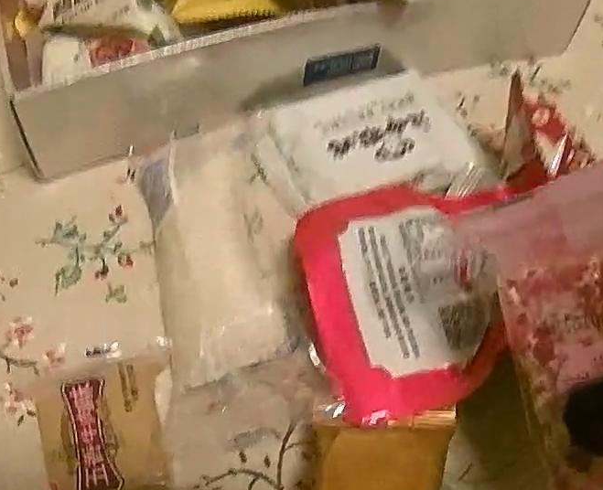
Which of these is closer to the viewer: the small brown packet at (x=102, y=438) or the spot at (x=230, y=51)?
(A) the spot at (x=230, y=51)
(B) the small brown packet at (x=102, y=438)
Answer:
(B)
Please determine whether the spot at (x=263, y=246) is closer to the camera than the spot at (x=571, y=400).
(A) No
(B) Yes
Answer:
(A)
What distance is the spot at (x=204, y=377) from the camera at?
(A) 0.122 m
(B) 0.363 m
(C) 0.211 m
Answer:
(C)
